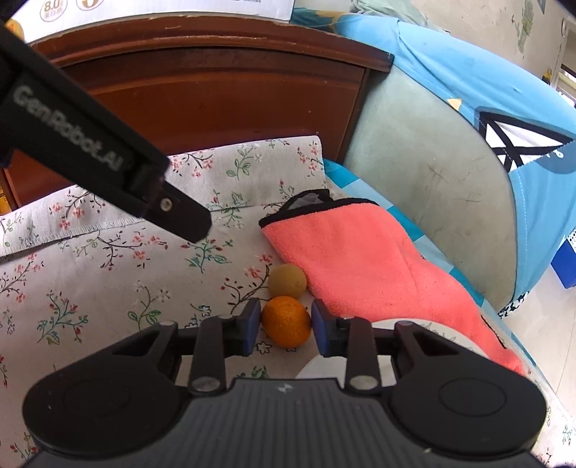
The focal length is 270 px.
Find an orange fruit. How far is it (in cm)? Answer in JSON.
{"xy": [287, 322], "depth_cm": 13.4}
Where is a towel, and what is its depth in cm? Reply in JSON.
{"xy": [360, 264], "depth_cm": 19.7}
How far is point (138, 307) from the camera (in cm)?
16.1
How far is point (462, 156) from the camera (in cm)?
23.7
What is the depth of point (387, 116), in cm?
31.3
